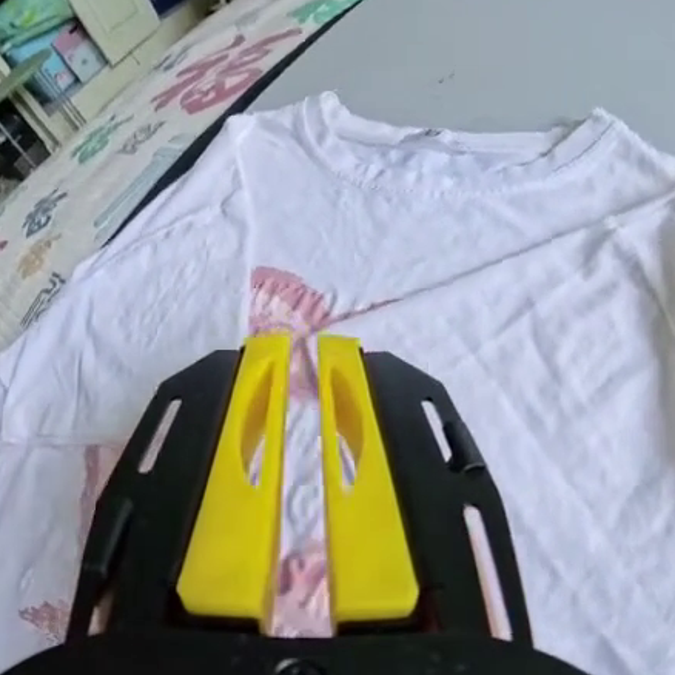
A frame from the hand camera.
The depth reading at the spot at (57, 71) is 222.3 centimetres.
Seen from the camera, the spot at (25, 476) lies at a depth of 32.2 centimetres.
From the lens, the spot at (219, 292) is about 37.5 centimetres away.
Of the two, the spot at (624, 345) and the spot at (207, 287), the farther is the spot at (207, 287).
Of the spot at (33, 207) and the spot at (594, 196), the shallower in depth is the spot at (594, 196).
